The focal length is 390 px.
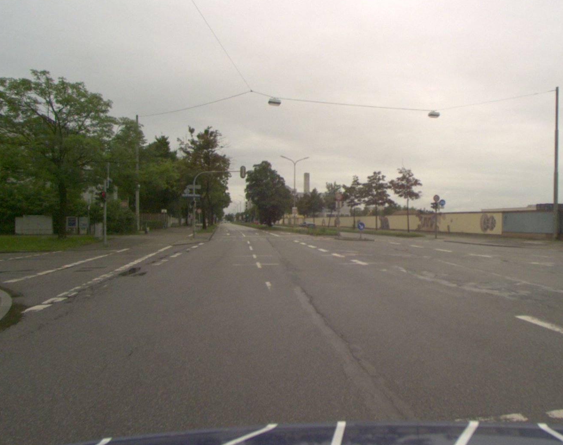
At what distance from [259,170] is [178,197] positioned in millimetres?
15449

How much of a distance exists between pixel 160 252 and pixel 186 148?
34.3 meters

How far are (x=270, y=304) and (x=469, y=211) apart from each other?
35.2 m

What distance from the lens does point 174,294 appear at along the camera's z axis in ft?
30.6

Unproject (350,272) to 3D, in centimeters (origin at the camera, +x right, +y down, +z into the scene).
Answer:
(217, 152, 1164)

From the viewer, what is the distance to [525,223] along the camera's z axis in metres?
29.5

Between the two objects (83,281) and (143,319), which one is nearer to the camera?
(143,319)

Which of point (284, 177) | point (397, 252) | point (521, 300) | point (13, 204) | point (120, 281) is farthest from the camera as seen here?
point (284, 177)

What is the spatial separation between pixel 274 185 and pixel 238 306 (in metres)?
55.8

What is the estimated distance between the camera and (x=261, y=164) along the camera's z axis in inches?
2550

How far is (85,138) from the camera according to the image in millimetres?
27373

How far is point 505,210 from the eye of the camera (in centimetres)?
3181

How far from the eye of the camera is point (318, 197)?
79708 mm

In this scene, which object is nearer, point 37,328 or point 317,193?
point 37,328

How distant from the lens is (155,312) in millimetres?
7550

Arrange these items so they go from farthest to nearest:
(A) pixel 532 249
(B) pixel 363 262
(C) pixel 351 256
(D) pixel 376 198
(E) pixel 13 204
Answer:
(D) pixel 376 198 → (E) pixel 13 204 → (A) pixel 532 249 → (C) pixel 351 256 → (B) pixel 363 262

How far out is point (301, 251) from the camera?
64.2ft

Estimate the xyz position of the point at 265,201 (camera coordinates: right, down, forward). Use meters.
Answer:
(-1.93, -3.30, 62.82)

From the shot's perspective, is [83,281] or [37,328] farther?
[83,281]

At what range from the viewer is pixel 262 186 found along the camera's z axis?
6352 centimetres

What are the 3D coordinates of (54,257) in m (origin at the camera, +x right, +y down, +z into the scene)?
(-9.88, 1.58, 19.43)

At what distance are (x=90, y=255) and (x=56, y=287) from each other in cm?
990

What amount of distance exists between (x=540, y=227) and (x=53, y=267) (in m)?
31.1
